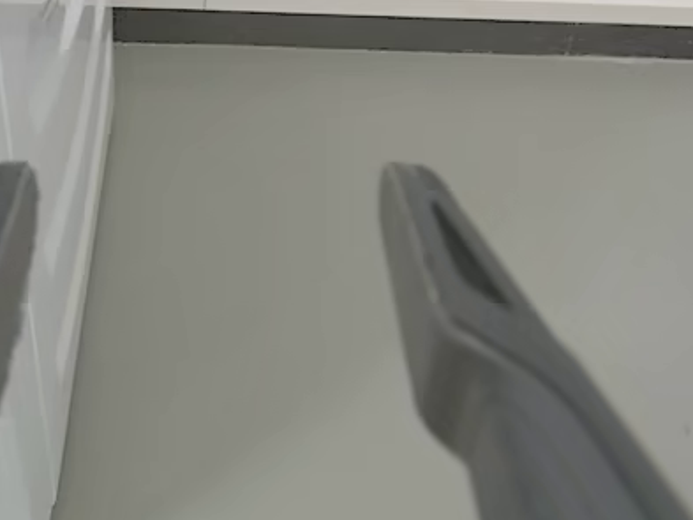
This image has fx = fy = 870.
| the surface at (x=519, y=358) → the dark skirting near (x=427, y=32) length | 903 mm |
| the dark skirting near (x=427, y=32) range from camera | 951 mm |
| Euclidean the surface at (x=16, y=22)–the surface at (x=99, y=145) | 397 mm |
| sensor-to-surface at (x=455, y=388) distance | 92 mm |
| which nearer the surface at (x=690, y=145) or the surface at (x=16, y=22) | the surface at (x=16, y=22) |
